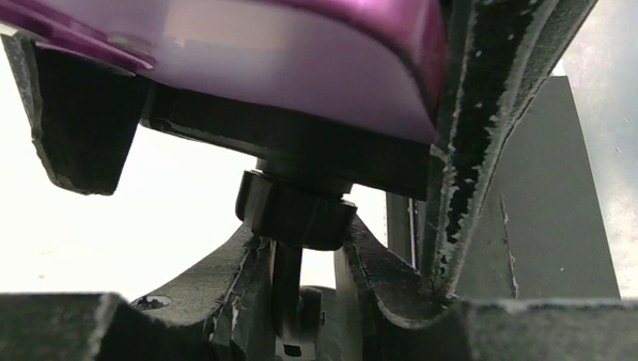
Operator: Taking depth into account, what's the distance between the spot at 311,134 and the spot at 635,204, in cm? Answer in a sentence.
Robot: Going straight from the spot at 311,134 to the spot at 635,204 covers 32.5 cm.
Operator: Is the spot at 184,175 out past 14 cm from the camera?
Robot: yes
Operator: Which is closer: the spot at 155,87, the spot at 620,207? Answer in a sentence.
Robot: Looking at the spot at 155,87 and the spot at 620,207, the camera sits closer to the spot at 155,87.
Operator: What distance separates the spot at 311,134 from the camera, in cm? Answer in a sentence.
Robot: The spot at 311,134 lies at roughly 9.0 cm from the camera.
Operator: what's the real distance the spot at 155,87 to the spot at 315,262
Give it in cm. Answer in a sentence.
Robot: The direct distance between the spot at 155,87 and the spot at 315,262 works out to 21.9 cm.
